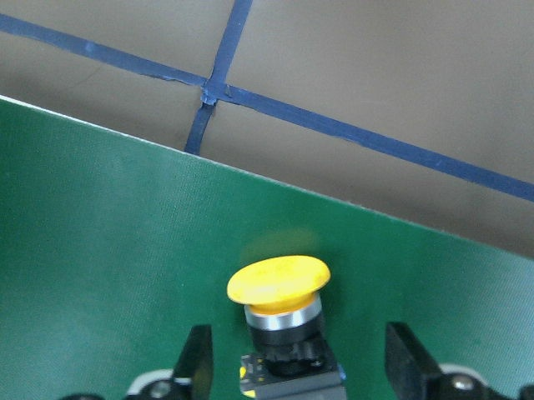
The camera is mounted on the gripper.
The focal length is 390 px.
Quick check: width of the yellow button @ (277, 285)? 2.3 centimetres
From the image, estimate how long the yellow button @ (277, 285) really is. 4.3 centimetres
